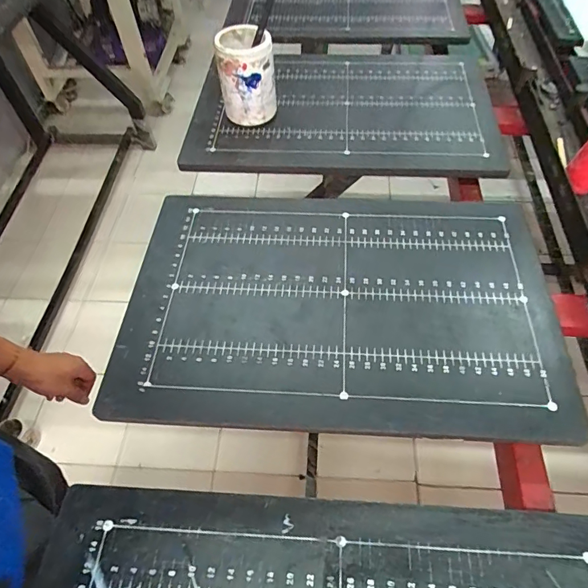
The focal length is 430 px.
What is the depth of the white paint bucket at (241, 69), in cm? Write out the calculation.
Endpoints: (241, 24), (250, 127)
Real span ≈ 19.5 cm
Apparent span = √((250 - 241)² + (127 - 24)²) = 103 px
Distance = focal length × real span / apparent span = 430 × 19.5 / 103 = 81.4 cm
